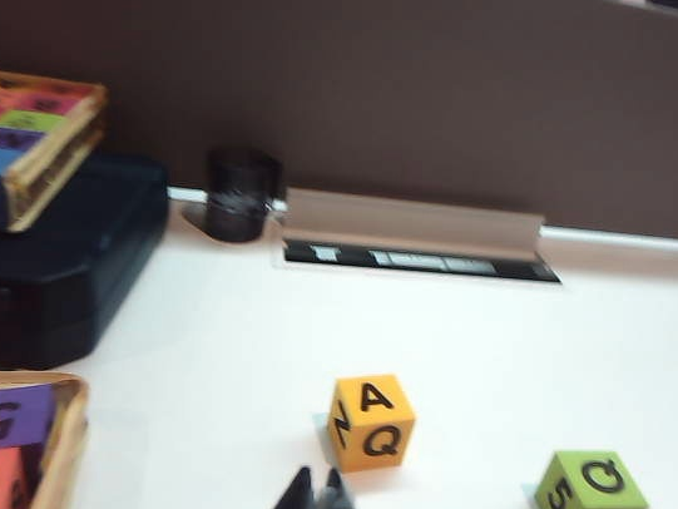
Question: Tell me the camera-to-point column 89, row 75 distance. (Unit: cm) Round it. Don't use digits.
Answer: sixty-seven centimetres

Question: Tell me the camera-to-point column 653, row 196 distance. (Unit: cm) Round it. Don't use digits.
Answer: eighty-three centimetres

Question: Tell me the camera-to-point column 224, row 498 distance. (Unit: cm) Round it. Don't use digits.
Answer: forty centimetres

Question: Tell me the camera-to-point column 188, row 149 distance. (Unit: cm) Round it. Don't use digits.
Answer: seventy-three centimetres

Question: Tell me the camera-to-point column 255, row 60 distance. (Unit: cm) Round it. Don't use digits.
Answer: sixty-seven centimetres

